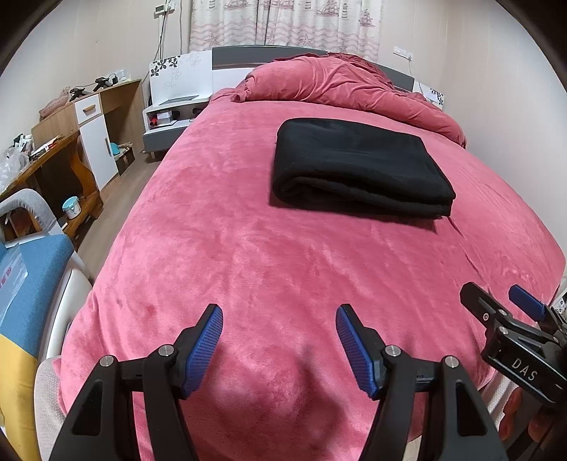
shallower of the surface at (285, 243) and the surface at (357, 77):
the surface at (285, 243)
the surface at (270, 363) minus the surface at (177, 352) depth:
94 mm
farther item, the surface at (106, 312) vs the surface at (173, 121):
the surface at (173, 121)
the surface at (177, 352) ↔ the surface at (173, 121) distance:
1838 mm
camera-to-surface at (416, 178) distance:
259 mm
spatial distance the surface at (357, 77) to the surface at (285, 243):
1377 mm
